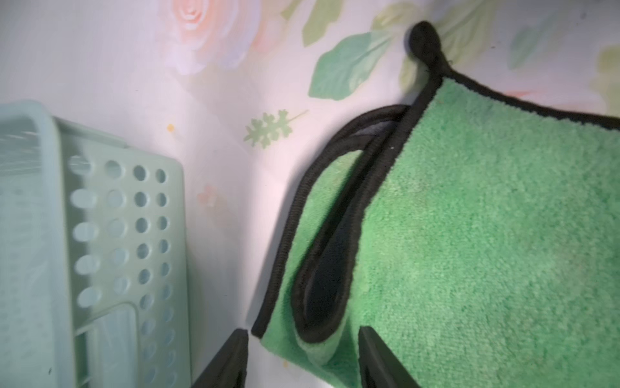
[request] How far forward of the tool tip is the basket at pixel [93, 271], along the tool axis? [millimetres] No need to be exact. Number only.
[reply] 14
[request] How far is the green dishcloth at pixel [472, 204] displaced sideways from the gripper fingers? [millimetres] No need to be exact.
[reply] 83 to the right
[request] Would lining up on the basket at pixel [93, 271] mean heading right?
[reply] No
